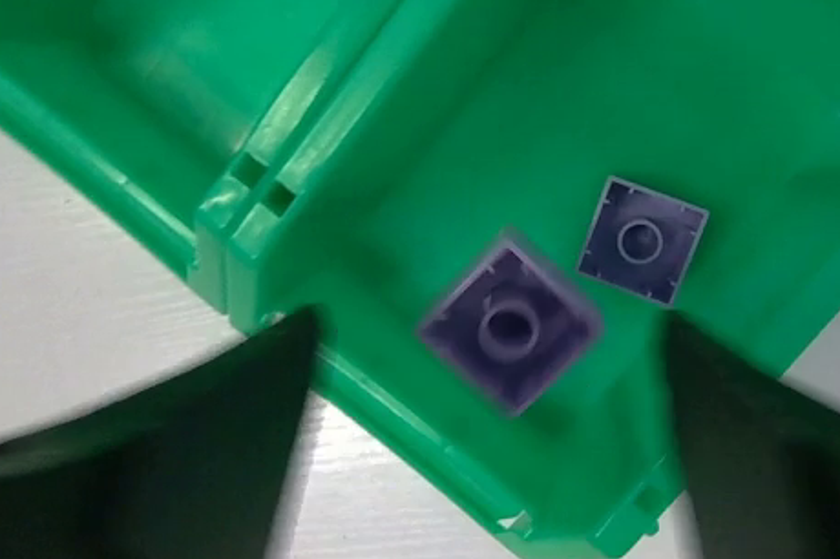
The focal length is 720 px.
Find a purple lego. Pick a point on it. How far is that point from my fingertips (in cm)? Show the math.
Where the fingertips would meet: at (487, 327), depth ~ 14.9 cm
Purple lego: at (512, 327), depth ~ 22.7 cm
Forward = object depth - fingertip depth = 22.7 - 14.9 = 7.8 cm
Right of the fingertips ~ 0.5 cm
Down from the fingertips ~ 1.0 cm
Distance = sqrt(forward**2 + right**2 + down**2) = sqrt(7.8**2 + 0.5**2 + 1.0**2) = 7.9 cm
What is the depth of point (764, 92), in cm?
21.7
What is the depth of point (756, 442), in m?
0.088
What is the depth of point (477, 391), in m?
0.231
